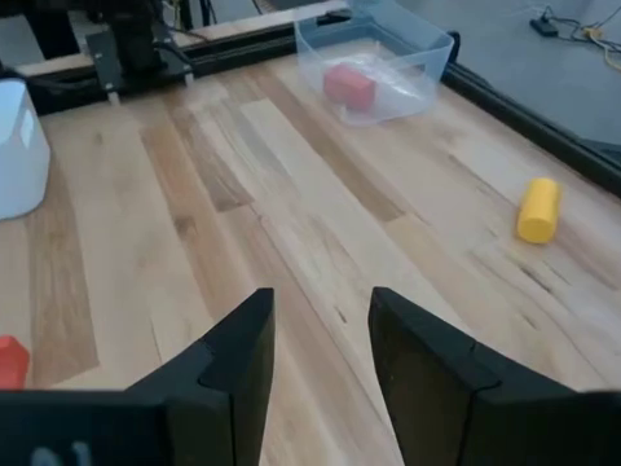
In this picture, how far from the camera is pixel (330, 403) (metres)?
About 0.28 metres.
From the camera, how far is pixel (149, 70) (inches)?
About 23 inches.
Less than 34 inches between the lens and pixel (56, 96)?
Yes.
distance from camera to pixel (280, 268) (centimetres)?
About 36 centimetres.
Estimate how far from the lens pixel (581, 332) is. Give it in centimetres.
About 32 centimetres.
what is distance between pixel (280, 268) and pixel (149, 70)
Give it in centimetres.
About 39 centimetres.
